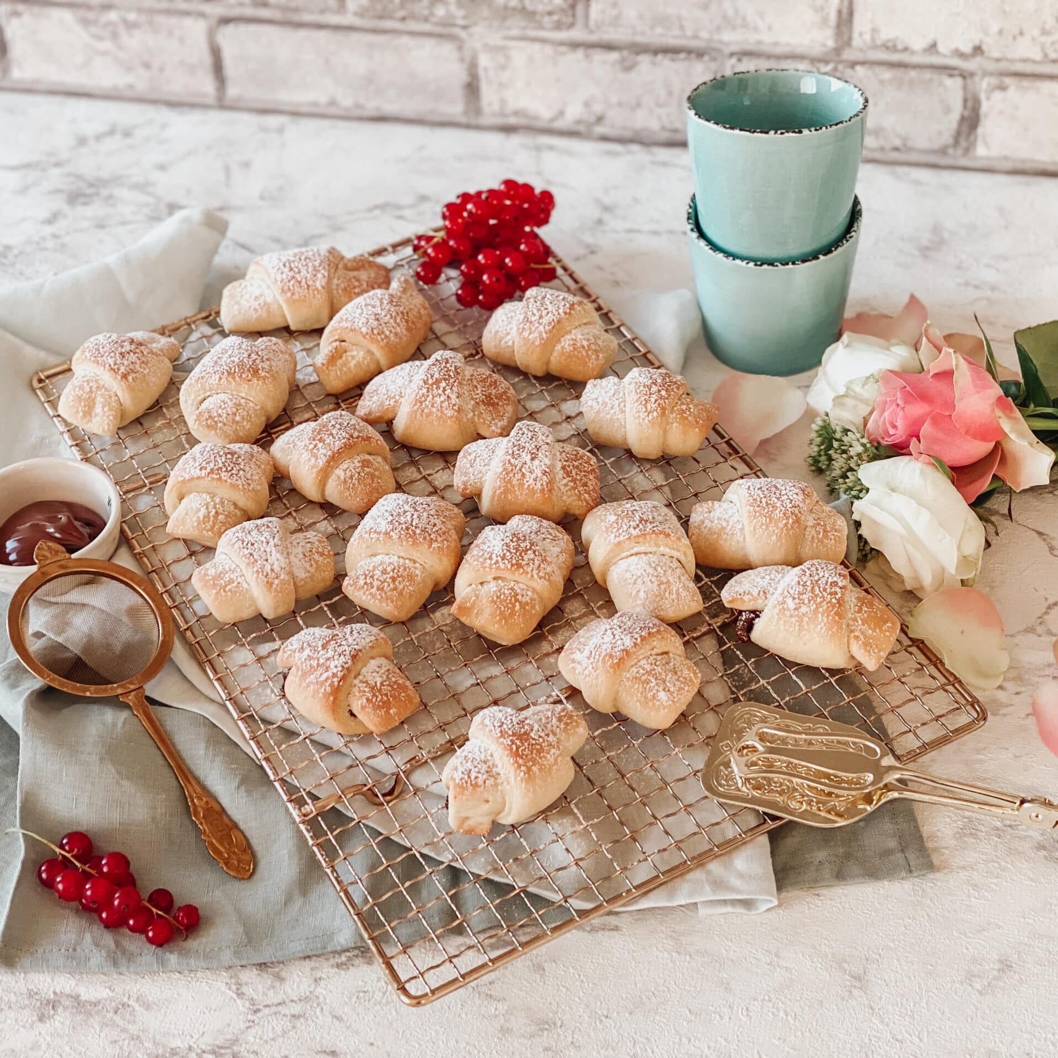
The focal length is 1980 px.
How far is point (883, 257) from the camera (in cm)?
112.4
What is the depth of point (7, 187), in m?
1.194
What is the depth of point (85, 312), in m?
1.046
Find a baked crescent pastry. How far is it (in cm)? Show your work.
Location: (813, 615)
Endpoints: (724, 586), (895, 642)
Size in pixels = sqrt((895 - 724)^2 + (642 - 586)^2) = 180 px
Actual size: about 7.7 cm
Depth = focal length * actual size / size in pixels = 1980 * 7.7 / 180 = 84.7 cm
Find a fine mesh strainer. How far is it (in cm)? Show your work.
Location: (111, 662)
Endpoints: (37, 546), (252, 873)
Size in pixels = sqrt((252 - 37)^2 + (873 - 546)^2) = 391 px
Actual size: about 17.3 cm
Depth = focal length * actual size / size in pixels = 1980 * 17.3 / 391 = 87.6 cm
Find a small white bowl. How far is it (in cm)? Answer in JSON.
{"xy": [27, 492], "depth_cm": 92.1}
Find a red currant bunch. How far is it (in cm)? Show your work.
Location: (112, 890)
Endpoints: (19, 831), (188, 933)
Size in pixels = sqrt((188 - 19)^2 + (933 - 831)^2) = 197 px
Actual size: about 8.0 cm
Depth = focal length * actual size / size in pixels = 1980 * 8.0 / 197 = 80.4 cm
